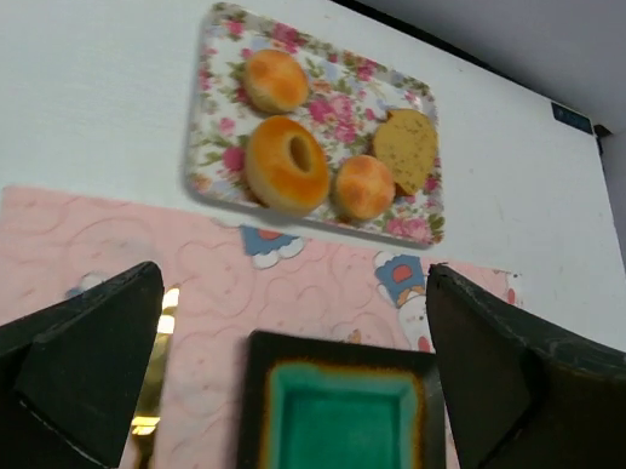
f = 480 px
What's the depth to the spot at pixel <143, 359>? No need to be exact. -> Approximately 0.13 metres.
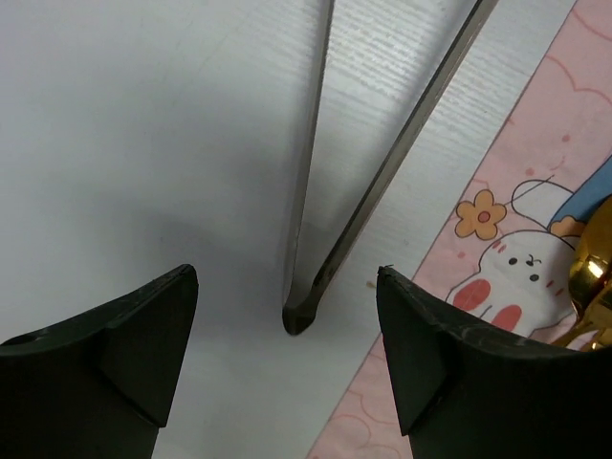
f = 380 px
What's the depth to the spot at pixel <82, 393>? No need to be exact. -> Approximately 0.07 metres.
